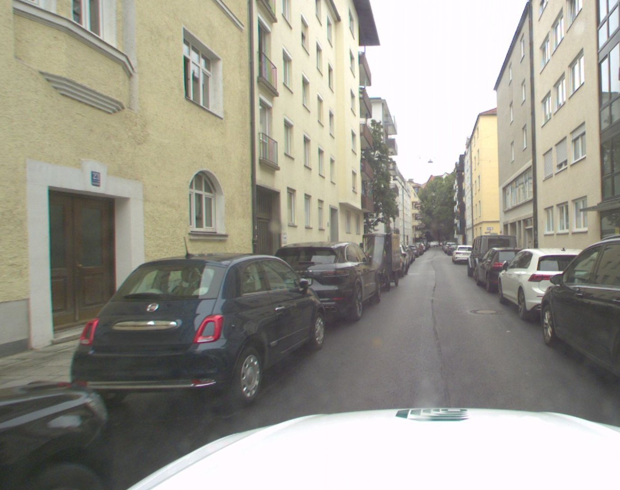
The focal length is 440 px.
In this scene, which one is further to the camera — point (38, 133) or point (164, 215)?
point (164, 215)

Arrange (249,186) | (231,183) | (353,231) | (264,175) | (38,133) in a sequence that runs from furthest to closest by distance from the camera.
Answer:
1. (353,231)
2. (264,175)
3. (249,186)
4. (231,183)
5. (38,133)

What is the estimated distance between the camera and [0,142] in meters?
7.17

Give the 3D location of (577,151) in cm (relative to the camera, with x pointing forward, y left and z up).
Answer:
(1568, -1086, 380)

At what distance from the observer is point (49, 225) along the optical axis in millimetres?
7829

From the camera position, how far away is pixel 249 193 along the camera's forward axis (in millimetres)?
14808

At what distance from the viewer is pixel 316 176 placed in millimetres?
22650

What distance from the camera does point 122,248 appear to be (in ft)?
31.4

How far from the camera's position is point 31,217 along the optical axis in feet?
24.7

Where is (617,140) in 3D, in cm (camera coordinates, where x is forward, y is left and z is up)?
(1260, -1027, 352)

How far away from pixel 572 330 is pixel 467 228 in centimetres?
7220

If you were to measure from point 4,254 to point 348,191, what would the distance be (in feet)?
73.1

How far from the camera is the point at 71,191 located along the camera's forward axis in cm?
854

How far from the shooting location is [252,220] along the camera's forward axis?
15.0m

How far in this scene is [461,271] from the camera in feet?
77.4

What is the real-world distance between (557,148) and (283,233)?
41.8 ft

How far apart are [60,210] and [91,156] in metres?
1.01

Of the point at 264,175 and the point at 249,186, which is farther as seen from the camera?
the point at 264,175

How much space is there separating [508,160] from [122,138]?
27.7 meters

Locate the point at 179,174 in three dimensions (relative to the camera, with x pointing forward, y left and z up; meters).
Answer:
(11.19, 2.79, 1.59)

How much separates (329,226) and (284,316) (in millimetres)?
19768

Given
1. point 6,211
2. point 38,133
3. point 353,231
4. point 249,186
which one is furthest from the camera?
point 353,231
